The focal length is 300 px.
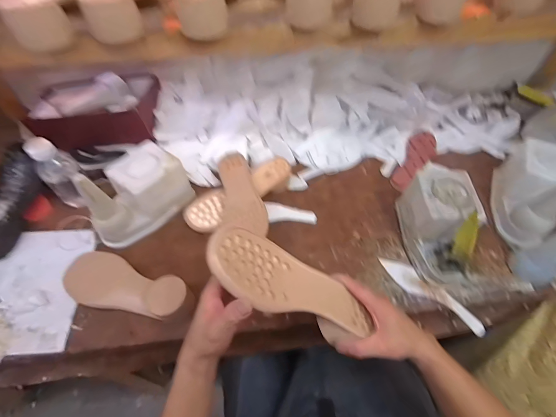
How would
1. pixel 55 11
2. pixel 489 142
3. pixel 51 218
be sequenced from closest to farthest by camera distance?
1. pixel 55 11
2. pixel 51 218
3. pixel 489 142

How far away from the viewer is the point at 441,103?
80.0 centimetres

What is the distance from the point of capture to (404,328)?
15.36 inches

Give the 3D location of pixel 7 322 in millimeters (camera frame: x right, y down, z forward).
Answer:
(-473, 199, 521)

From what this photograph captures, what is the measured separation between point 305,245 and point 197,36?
403mm

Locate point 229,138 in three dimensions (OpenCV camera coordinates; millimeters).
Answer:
(-120, -171, 733)

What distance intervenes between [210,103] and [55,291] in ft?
1.700

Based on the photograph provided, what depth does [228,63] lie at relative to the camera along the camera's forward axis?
756 mm

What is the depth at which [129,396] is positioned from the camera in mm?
1135

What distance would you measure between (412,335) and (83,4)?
0.595 meters

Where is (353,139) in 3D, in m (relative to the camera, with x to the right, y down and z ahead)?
(0.194, -0.177, 0.769)

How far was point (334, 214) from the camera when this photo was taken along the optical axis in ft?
2.125

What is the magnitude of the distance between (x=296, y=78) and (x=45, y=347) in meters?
0.748

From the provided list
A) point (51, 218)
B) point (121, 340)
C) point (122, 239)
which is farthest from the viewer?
point (51, 218)

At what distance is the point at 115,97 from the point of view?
2.241 feet

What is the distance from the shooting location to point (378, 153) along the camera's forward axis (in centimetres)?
74.7

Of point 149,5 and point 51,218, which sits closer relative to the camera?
point 149,5

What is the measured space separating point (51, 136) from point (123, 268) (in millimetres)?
387

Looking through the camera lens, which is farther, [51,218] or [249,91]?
[249,91]

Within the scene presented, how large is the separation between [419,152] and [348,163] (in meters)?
0.182

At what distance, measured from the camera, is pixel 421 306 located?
540 mm

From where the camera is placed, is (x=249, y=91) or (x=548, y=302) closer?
(x=548, y=302)

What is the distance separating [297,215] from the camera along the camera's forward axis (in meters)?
0.638
